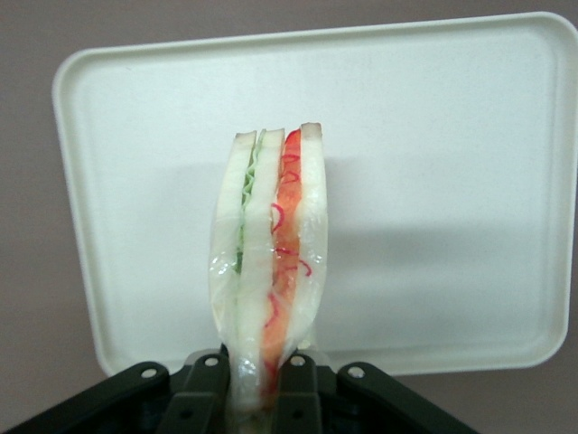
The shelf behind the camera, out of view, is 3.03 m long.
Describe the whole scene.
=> A black gripper holds a wrapped sandwich with white bread and green and orange-red fillings. Behind it, a white rectangular tray with rounded corners lies on a plain grey-brown surface. The tray is otherwise empty.
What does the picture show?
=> A black gripper is holding a plastic-wrapped sandwich over an empty white tray.
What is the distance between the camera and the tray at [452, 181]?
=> around 10.6 in
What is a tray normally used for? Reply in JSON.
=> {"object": "tray", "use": "holding or carrying food and other items"}
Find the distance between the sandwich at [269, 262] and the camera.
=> around 5.4 in
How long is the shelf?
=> 3.03 m
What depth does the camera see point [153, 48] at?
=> around 10.1 in
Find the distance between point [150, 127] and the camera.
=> around 10.5 in
